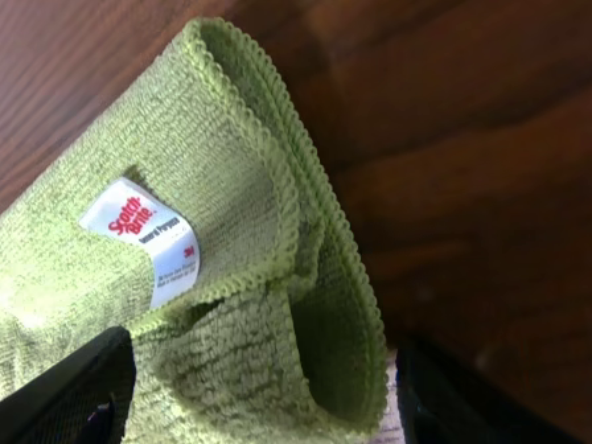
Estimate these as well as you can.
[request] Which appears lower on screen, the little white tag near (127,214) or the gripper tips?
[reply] In the frame, the gripper tips appear lower than the little white tag near (127,214).
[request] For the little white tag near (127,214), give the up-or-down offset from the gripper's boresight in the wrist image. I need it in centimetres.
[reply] To bring the jaws onto the little white tag near (127,214) vertically in the wrist view, the gripper should travel 2.1 centimetres up.
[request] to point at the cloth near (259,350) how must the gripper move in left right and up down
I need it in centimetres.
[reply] The lateral and vertical move bringing the gripper in line with the cloth near (259,350) is 0.0 centimetres to the left and 1.1 centimetres up.
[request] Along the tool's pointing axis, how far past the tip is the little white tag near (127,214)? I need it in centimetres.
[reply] The forward distance from the fingertips along the tool axis to the little white tag near (127,214) is 3.2 centimetres.
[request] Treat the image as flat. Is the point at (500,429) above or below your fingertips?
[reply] The point at (500,429) appears below the fingertips in the image.
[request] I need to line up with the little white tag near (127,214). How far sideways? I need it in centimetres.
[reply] Relative to the jaws, the side-to-side position of the little white tag near (127,214) is 3.6 centimetres to the left.
